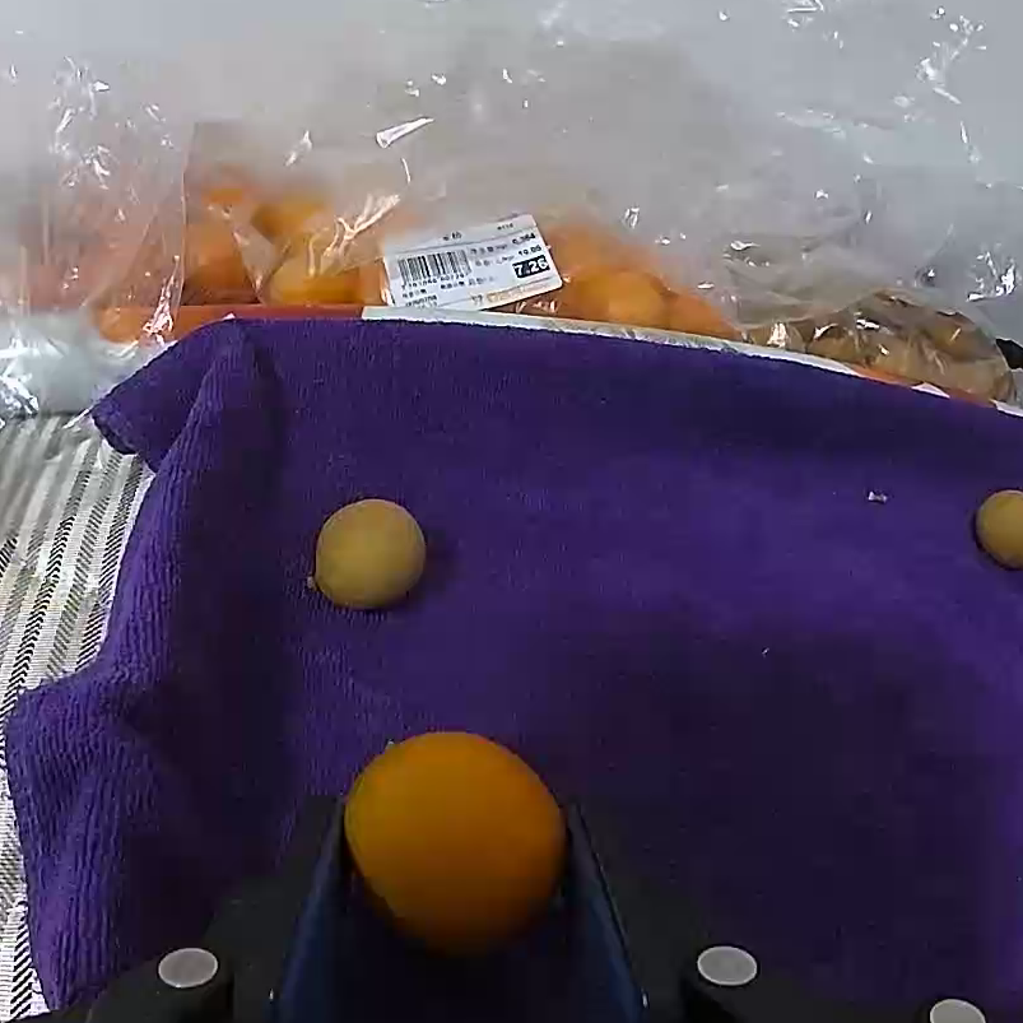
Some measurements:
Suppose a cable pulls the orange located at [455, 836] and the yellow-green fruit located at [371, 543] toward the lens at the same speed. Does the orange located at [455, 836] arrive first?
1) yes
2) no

1) yes

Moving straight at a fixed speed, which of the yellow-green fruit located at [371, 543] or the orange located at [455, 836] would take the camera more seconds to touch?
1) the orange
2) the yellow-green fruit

2) the yellow-green fruit

